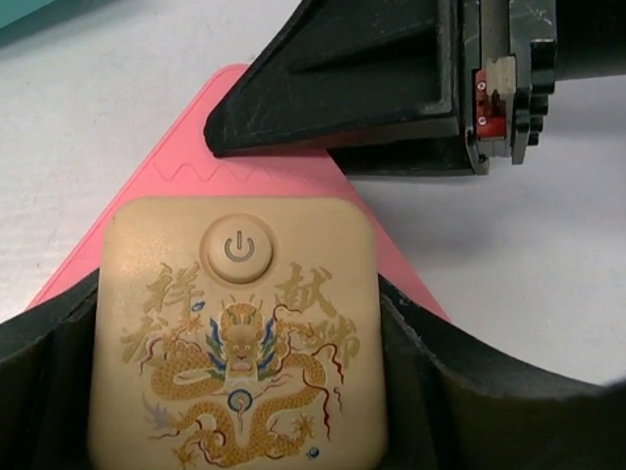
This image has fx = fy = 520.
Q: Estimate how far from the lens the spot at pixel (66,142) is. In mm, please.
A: Approximately 199 millimeters.
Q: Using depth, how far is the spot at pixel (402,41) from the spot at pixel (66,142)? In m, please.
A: Approximately 0.141 meters.
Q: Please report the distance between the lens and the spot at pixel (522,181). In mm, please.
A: Approximately 232 millimeters.
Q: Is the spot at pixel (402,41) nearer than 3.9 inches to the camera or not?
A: No.
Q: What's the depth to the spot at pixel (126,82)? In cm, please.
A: Approximately 21.3 centimeters.
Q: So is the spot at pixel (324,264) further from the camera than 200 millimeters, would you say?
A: No.
